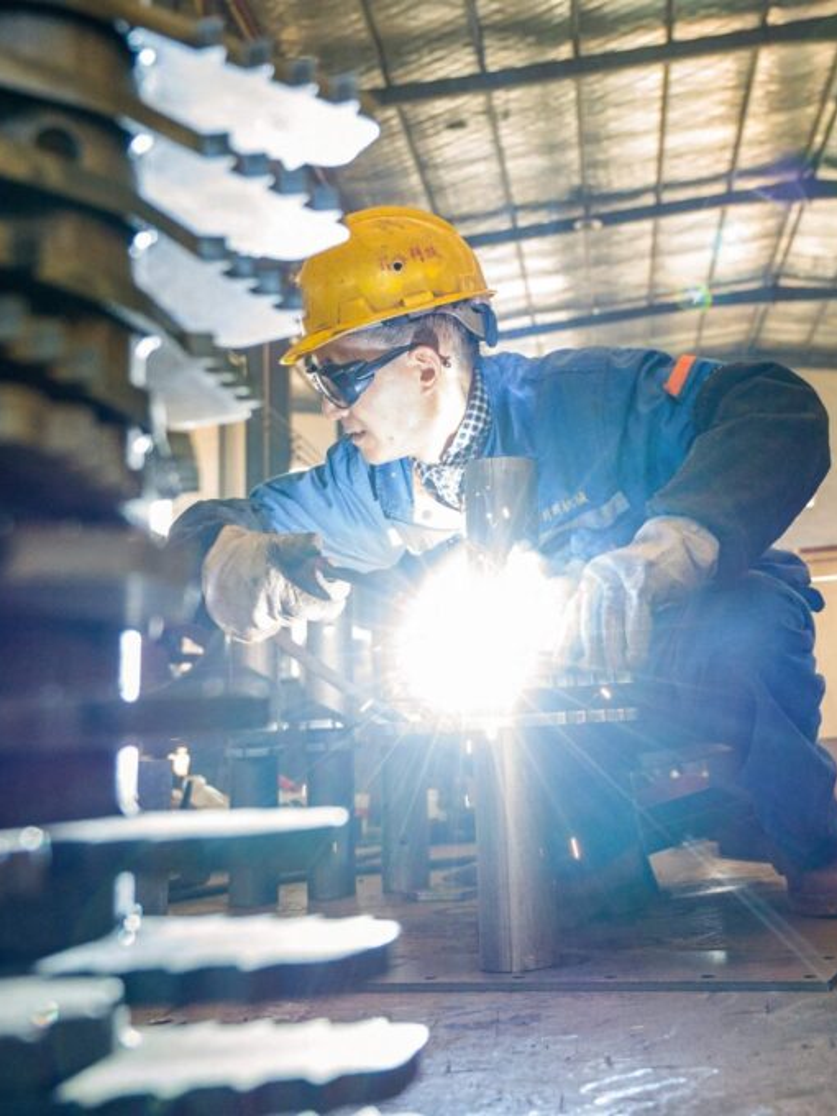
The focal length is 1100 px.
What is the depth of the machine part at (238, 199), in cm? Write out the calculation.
Edge pixels: (133, 143), (335, 244)
True size ≈ 19.0 cm
Size in pixels = sqrt((335 - 133)^2 + (244 - 143)^2) = 226 px
Distance = focal length * true size / size in pixels = 1100 * 19.0 / 226 = 92.5 cm
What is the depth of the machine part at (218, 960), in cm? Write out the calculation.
Edge pixels: (37, 969), (393, 948)
True size ≈ 25.4 cm
Size in pixels = sqrt((393 - 37)^2 + (969 - 948)^2) = 357 px
Distance = focal length * true size / size in pixels = 1100 * 25.4 / 357 = 78.3 cm
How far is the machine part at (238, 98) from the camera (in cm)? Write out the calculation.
Edge pixels: (127, 38), (378, 137)
True size ≈ 21.5 cm
Size in pixels = sqrt((378 - 127)^2 + (137 - 38)^2) = 270 px
Distance = focal length * true size / size in pixels = 1100 * 21.5 / 270 = 87.6 cm
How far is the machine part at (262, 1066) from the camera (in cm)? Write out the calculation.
Edge pixels: (60, 1085), (419, 1071)
True size ≈ 24.9 cm
Size in pixels = sqrt((419 - 60)^2 + (1085 - 1071)^2) = 359 px
Distance = focal length * true size / size in pixels = 1100 * 24.9 / 359 = 76.3 cm
